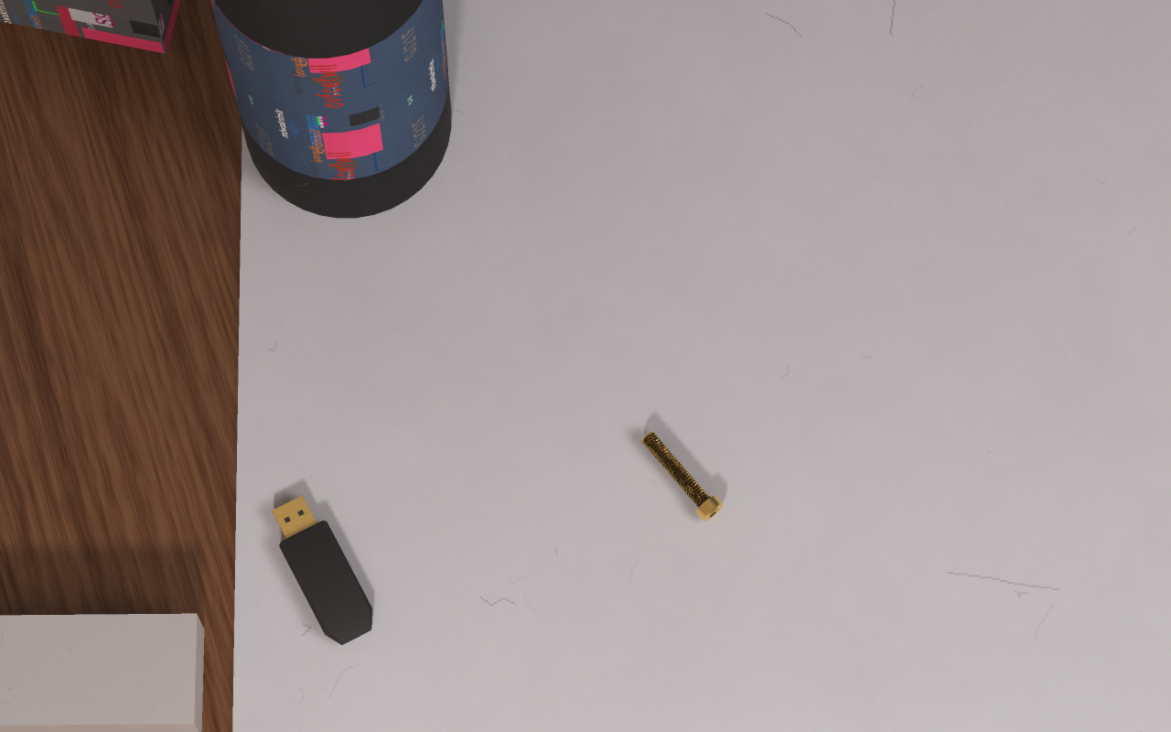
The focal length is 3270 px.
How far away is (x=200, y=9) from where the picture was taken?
121.3 cm

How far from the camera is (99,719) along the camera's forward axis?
3.635 ft

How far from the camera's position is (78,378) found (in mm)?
1170

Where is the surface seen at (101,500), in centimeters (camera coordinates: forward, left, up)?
(115.7, 17.1, -4.8)

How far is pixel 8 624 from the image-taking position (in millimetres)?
1118

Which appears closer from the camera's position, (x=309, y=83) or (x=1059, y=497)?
(x=309, y=83)

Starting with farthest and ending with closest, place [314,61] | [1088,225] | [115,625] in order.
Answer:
[1088,225], [115,625], [314,61]

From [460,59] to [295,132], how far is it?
11.4cm

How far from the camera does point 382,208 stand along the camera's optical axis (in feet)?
3.888

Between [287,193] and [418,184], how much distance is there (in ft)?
0.155

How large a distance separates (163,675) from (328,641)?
0.062m

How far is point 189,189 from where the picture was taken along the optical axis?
1.192 m

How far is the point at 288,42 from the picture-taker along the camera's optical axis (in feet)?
3.394

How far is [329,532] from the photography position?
1.145 m

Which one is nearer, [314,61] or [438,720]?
[314,61]

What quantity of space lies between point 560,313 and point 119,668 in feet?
0.667

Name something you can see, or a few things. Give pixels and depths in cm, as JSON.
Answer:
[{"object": "USB stick", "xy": [323, 573], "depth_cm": 114.0}]

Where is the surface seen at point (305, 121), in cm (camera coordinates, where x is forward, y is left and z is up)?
(109.9, 9.4, 8.2)
